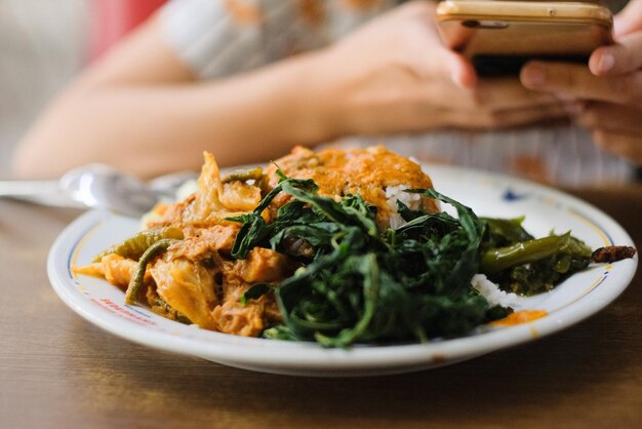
Width across the green bean located at (141, 242), please. Somewhere near 0.8 cm.
How far from the camera would you say the green bean located at (141, 242) is? Depth: 44.3 cm.
How far is the cooked meal on plate located at (335, 254) from me, looking through this camera? I'd estimate 38.4 cm.
Can u tell how long the cooked meal on plate located at (335, 254) is Maybe 22.1 cm.
